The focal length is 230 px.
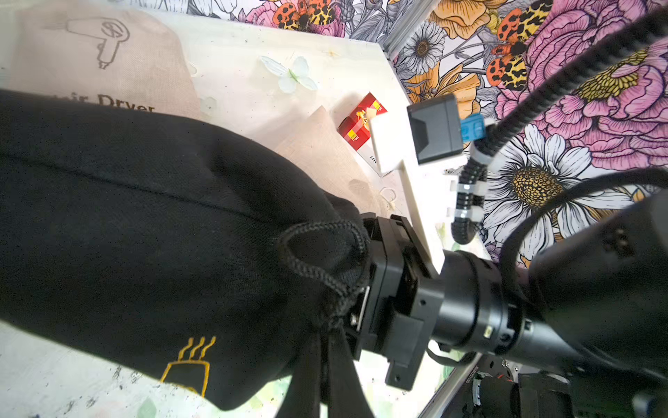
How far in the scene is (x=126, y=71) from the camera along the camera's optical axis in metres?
0.249

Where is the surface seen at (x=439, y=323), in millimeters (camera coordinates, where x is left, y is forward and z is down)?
(-71, 147, 71)

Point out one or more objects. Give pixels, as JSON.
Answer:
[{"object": "black pouch", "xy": [145, 234]}, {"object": "drawstring", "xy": [325, 246]}]

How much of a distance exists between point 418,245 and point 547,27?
62.4 centimetres

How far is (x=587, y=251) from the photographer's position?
0.109m

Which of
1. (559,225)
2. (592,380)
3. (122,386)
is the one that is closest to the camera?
(592,380)

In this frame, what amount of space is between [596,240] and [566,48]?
0.581 metres

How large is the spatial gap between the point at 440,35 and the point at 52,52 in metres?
0.762

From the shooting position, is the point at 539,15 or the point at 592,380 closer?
the point at 592,380

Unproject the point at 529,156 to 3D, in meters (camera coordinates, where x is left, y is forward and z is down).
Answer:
(-0.473, 0.545, -0.100)

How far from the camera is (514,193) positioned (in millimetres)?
584

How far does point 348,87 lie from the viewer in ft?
1.789

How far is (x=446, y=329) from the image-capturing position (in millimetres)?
148

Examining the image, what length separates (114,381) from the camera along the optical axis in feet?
0.727

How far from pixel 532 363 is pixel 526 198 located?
1.817 ft

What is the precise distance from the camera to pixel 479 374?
41.4 centimetres

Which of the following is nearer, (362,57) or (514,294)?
(514,294)

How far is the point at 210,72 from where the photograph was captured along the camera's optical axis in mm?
386
